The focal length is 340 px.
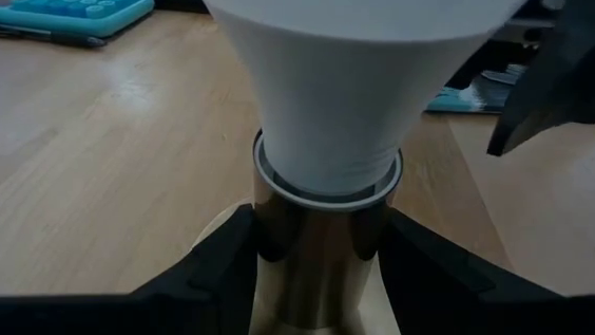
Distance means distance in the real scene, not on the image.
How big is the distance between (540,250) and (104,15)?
38.9 centimetres

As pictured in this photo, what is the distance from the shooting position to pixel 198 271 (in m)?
0.065

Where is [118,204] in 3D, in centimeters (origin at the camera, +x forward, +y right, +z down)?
(17.2, -9.2, 1.9)

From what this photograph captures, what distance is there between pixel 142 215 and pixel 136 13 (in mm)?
286

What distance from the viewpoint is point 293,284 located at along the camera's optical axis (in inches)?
3.94

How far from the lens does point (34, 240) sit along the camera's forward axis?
0.151 metres

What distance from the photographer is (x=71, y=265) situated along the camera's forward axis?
5.66 inches

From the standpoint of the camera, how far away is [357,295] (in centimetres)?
11.2

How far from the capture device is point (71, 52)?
30.3 cm

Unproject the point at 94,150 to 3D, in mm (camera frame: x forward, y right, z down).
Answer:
(202, -123, -10)

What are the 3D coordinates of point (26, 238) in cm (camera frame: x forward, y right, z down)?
(15.2, -12.5, 3.3)

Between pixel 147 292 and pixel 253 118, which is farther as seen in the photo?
pixel 253 118

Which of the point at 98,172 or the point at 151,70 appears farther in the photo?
the point at 151,70

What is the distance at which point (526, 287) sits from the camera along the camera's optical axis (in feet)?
0.204

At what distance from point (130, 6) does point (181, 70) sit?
0.131 meters

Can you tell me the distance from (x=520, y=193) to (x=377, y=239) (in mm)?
153

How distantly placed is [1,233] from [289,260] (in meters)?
0.148

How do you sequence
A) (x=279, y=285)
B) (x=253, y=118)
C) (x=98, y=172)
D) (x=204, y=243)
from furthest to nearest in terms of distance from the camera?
(x=253, y=118) → (x=98, y=172) → (x=279, y=285) → (x=204, y=243)

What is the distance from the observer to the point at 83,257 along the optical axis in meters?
0.147

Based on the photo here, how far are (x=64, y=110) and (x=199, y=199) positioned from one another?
0.442 ft

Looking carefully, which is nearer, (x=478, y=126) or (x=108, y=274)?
(x=108, y=274)

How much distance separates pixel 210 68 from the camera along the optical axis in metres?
0.298

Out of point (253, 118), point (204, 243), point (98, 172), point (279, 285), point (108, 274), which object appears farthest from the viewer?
point (253, 118)
